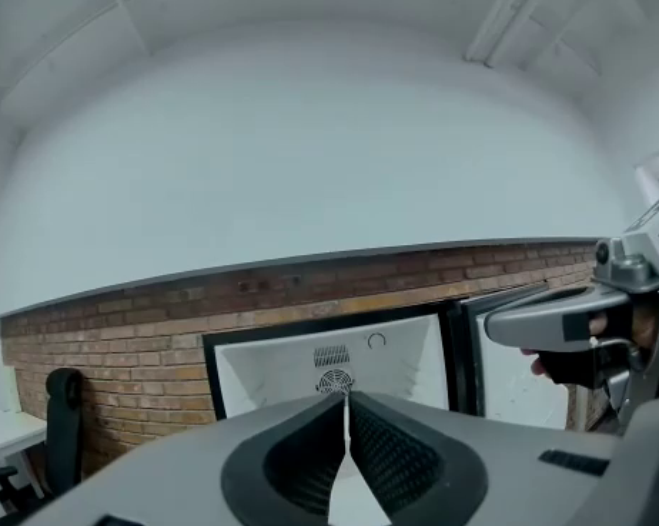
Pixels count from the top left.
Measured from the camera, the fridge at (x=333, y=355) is 506 mm away.
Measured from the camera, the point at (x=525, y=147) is 856 mm away.
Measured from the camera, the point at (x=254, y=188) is 700 mm away.
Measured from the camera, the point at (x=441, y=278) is 800 mm away.
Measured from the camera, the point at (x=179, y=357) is 691 mm away.
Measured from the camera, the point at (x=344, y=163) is 734 mm away.
